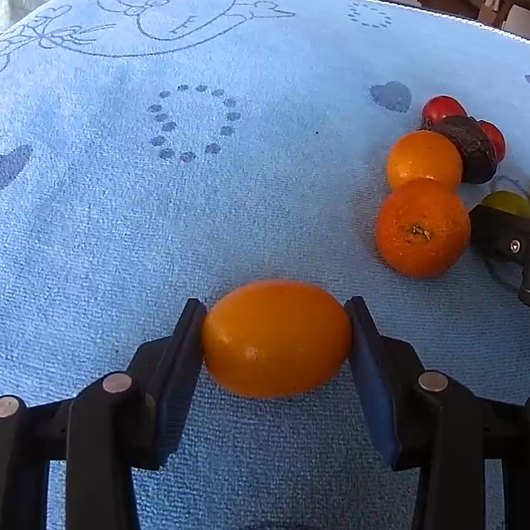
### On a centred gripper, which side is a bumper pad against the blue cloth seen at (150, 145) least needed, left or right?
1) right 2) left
1)

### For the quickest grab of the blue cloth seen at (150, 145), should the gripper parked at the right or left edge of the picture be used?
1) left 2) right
1)

